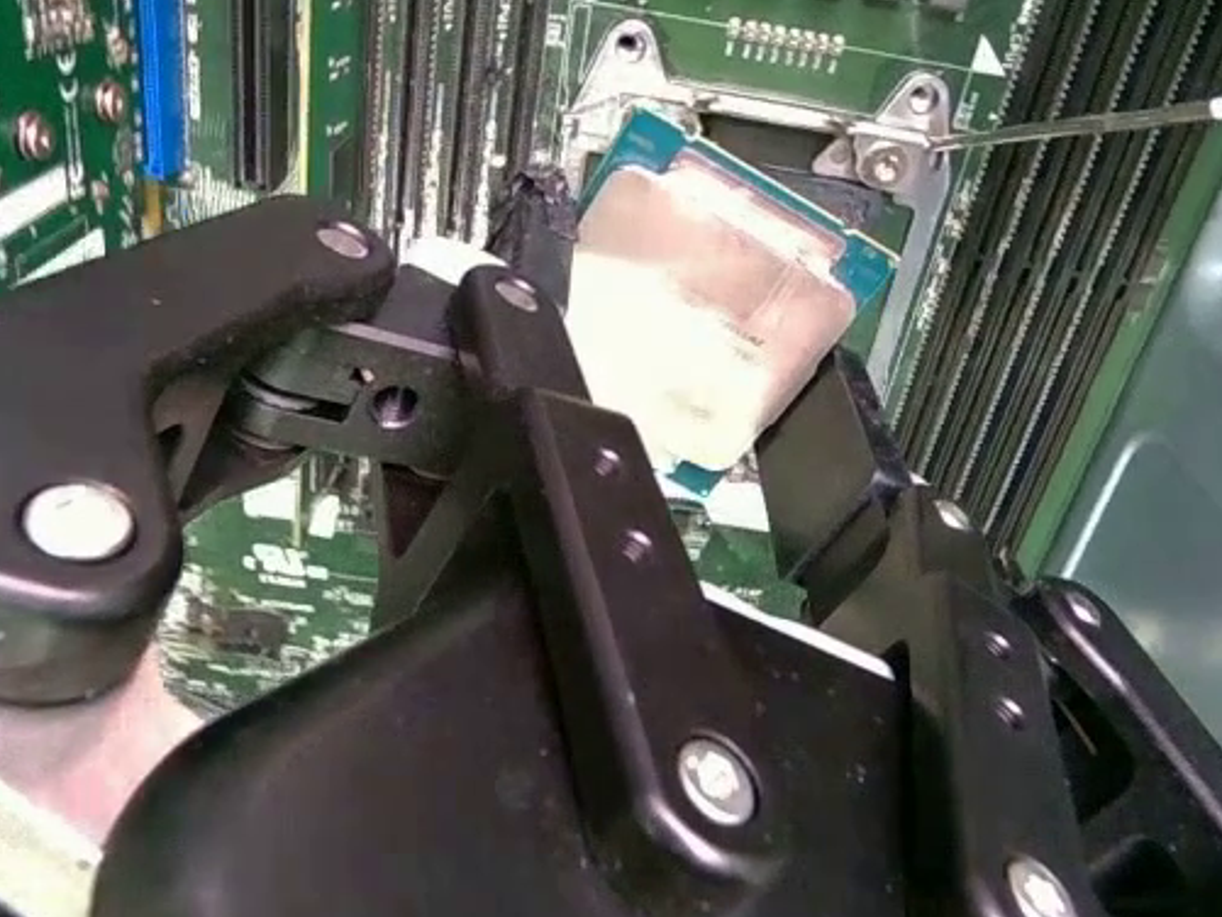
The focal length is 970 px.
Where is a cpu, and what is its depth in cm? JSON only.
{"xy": [715, 284], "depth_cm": 14.5}
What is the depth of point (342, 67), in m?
0.168
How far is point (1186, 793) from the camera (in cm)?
9.4
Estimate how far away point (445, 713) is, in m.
0.065
